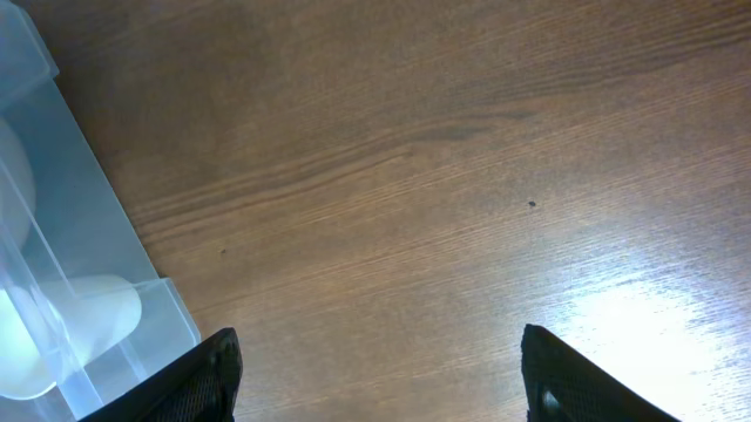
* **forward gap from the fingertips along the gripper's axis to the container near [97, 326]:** 0.150 metres.
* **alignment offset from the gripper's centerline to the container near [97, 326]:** Left: 0.208 metres; down: 0.128 metres.
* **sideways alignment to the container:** Left: 0.208 metres.
